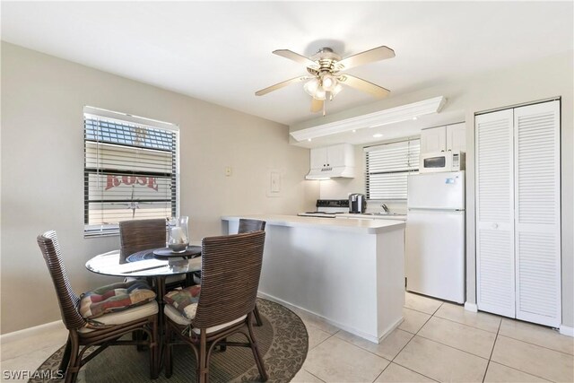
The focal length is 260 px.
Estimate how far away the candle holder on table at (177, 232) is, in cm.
209.0
